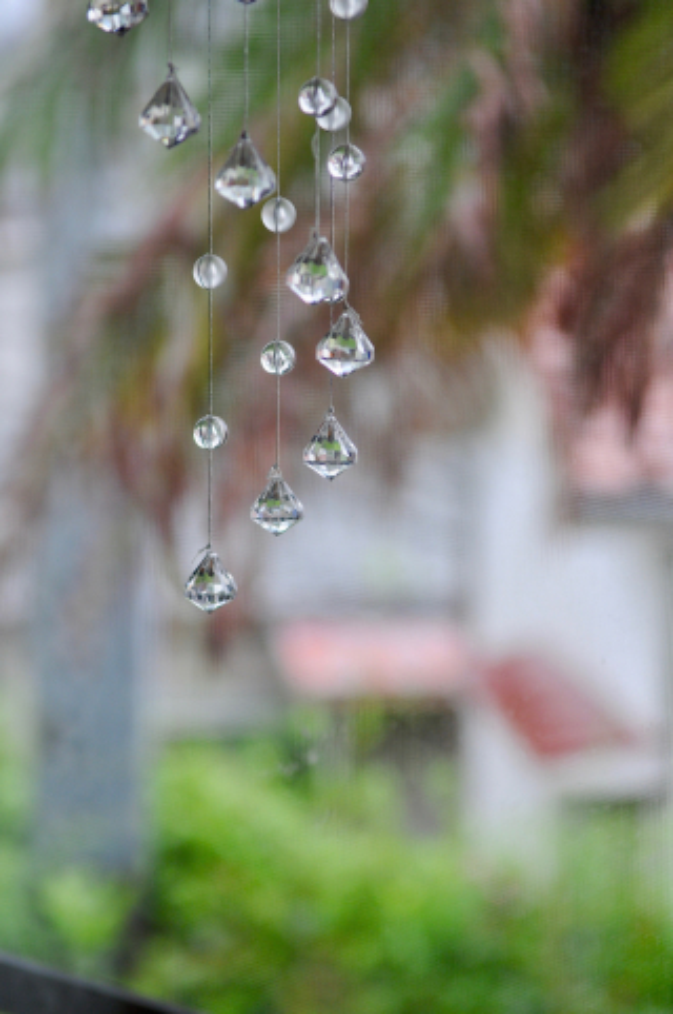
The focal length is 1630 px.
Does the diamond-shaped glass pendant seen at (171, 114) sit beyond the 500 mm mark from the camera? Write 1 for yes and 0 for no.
1
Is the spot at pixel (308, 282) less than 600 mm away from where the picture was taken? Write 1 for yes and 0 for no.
0
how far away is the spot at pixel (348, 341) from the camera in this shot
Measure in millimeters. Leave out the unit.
758
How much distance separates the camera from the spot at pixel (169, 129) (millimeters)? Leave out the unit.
736
